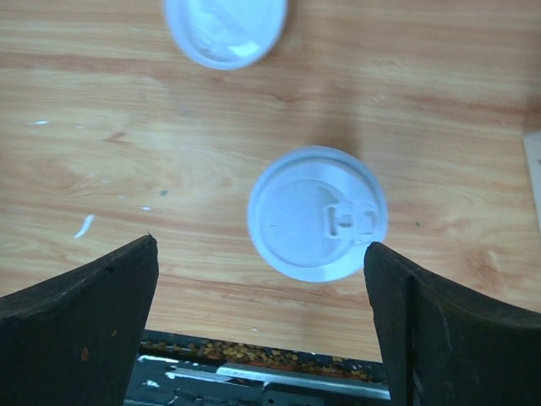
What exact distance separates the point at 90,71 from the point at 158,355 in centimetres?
30.1

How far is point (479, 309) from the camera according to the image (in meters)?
0.08

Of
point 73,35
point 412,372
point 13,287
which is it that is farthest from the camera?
point 13,287

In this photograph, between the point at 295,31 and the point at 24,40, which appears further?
the point at 24,40

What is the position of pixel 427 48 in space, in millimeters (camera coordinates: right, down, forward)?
(124, -122, 283)

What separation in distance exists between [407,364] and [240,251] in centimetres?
26.3

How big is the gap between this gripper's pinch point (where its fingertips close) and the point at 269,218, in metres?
0.08

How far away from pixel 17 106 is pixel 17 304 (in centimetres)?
33.7

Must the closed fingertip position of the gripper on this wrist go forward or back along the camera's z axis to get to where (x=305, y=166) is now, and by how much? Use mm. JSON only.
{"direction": "forward", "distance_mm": 69}

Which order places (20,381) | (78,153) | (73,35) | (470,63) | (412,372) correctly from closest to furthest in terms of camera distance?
(20,381) < (412,372) < (470,63) < (73,35) < (78,153)

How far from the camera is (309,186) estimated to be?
0.22 m

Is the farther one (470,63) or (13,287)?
(13,287)

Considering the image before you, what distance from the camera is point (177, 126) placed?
0.33 meters

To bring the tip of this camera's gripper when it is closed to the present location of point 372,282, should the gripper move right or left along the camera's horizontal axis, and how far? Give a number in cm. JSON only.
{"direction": "right", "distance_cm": 4.2}

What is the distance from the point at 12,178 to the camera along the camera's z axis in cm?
36.3

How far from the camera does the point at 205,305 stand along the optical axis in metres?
0.38

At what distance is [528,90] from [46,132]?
0.42 m

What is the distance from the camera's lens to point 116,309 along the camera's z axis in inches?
4.38

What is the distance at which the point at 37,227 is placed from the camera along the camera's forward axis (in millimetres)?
375

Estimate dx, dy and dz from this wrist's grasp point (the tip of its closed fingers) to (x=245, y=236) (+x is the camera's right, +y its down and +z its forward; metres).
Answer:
(-0.019, 0.015, 0.199)

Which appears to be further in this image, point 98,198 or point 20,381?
point 98,198

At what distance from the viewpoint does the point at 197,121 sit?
1.058 feet

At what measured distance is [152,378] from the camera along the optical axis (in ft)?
1.35

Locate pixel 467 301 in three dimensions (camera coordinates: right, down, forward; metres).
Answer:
(0.045, 0.022, 0.082)

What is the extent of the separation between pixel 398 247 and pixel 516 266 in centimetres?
10.6

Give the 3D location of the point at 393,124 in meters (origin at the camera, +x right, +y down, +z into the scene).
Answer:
(0.103, -0.066, 0.302)

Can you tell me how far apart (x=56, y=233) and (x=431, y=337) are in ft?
1.28
